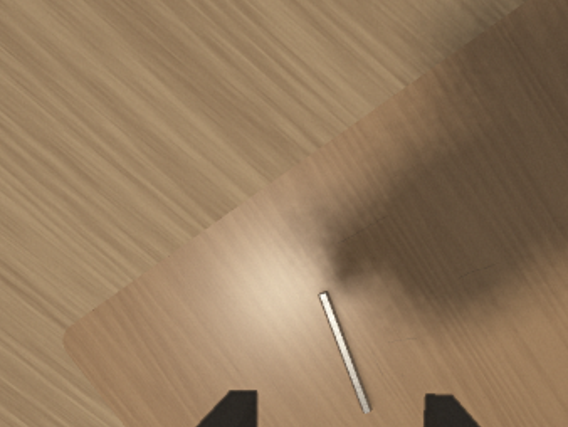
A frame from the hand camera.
Who's farther from the camera here, the surface at (454,384) or the surface at (34,315)? -> The surface at (34,315).
Give me the range from the camera to the surface at (387,105). -> Approximately 8.4 inches.
Let me know the depth of the surface at (64,42). -> Approximately 9.3 inches.
Is the surface at (163,394) at less than 5 inches from the camera? Answer yes or no. -> No.
So how far away from us is the surface at (106,335) in this picture? -> Approximately 9.4 inches.
What distance is the surface at (462,73) from the camera at? -> Approximately 8.2 inches.
